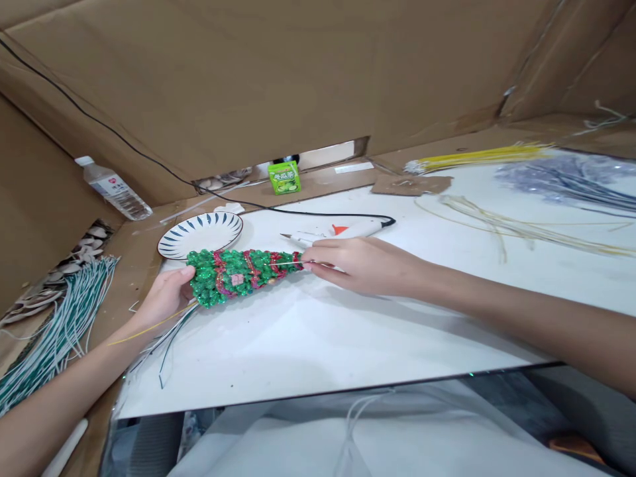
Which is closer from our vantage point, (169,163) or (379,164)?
(169,163)

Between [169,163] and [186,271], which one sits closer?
[186,271]

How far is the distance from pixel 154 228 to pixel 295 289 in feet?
1.34

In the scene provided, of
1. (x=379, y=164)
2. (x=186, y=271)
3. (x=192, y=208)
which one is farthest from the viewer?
(x=379, y=164)

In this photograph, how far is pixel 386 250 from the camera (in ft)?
0.72

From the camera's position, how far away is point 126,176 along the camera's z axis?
0.45 meters

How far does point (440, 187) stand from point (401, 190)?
0.06 meters

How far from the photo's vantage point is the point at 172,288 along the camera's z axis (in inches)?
7.38

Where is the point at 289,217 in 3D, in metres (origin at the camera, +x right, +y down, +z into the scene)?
(-0.060, -0.058, 0.432)

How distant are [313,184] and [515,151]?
383 millimetres

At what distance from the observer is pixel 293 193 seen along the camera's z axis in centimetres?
50.8

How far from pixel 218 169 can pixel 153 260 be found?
379mm

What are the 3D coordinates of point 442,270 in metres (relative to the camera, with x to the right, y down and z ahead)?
(0.103, 0.037, 0.217)

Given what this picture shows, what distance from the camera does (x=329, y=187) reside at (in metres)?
0.52

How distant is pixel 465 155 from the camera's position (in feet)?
1.73

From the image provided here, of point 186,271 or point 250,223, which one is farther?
point 250,223

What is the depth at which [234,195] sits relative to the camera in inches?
21.11

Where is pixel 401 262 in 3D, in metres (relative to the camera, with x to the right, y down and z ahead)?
(0.070, 0.028, 0.212)

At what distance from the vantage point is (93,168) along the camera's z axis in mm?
363

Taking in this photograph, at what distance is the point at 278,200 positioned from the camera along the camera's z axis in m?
0.49

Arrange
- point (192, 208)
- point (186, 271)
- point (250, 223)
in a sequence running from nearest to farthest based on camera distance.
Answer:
point (186, 271), point (250, 223), point (192, 208)

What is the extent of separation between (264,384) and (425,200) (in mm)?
436

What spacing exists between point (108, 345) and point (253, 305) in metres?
0.16
